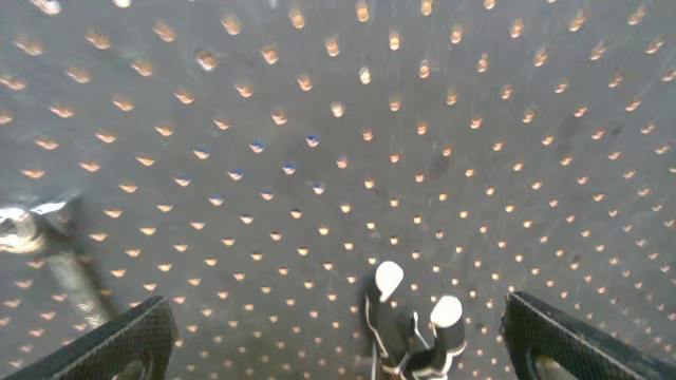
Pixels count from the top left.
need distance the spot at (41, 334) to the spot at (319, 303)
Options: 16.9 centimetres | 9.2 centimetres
16.9 centimetres
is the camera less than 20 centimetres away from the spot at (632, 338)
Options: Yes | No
No
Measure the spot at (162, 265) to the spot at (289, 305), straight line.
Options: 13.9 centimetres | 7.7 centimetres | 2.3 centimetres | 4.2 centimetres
7.7 centimetres
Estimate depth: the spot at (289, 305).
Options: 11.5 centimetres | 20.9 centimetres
20.9 centimetres
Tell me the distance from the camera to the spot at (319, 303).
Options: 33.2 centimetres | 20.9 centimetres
20.9 centimetres
